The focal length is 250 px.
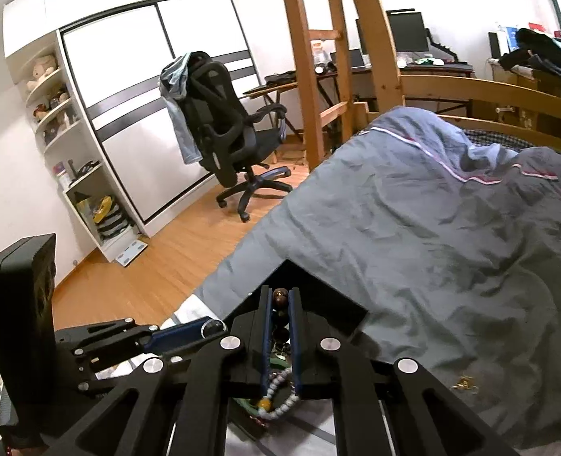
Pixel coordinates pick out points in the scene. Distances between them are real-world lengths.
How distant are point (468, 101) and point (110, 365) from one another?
6.595ft

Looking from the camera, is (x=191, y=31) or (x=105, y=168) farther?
(x=191, y=31)

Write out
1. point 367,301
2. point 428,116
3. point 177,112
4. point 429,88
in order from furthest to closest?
1. point 177,112
2. point 429,88
3. point 428,116
4. point 367,301

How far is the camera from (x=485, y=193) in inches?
13.29

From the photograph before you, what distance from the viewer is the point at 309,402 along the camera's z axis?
8.80 inches

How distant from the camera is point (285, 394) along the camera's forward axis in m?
0.237

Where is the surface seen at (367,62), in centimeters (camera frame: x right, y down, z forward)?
(65.3, -126.0, 150.8)

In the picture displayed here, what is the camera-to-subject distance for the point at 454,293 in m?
0.266

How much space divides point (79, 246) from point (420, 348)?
258.3 centimetres

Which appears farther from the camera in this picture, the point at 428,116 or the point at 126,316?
the point at 126,316

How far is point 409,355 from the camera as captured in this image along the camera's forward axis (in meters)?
0.227

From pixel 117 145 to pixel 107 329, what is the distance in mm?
1890

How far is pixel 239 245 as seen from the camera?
1.349ft

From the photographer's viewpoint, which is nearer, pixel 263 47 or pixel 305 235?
pixel 305 235

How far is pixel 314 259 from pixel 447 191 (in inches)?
11.99

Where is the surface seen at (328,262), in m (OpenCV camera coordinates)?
(0.067, 0.047, 0.336)

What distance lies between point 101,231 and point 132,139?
0.804 meters

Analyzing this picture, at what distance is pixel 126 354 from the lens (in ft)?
0.446

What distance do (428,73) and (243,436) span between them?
1759mm

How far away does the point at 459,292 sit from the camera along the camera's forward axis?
267 mm

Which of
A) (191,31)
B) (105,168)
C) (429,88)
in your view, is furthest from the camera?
(191,31)

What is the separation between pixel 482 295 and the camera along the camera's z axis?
24.6 centimetres

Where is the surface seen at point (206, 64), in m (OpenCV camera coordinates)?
(-0.393, -0.868, 1.075)
